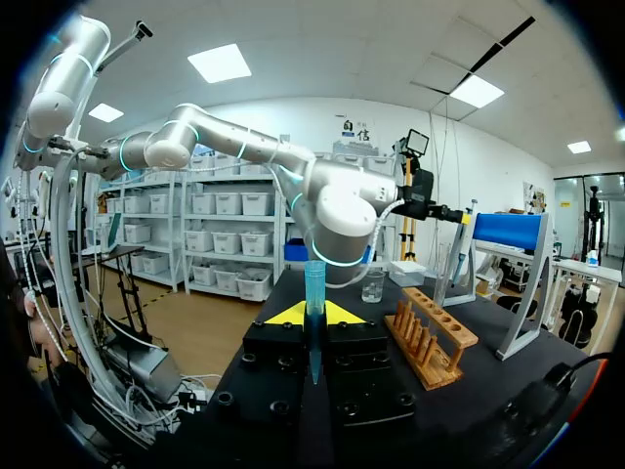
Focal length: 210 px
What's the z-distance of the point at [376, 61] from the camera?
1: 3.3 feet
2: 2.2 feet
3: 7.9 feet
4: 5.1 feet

4

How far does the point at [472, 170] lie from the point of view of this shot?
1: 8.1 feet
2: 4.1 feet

1

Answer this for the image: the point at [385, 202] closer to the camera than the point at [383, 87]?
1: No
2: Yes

2

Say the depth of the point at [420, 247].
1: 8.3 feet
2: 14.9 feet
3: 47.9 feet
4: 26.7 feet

1

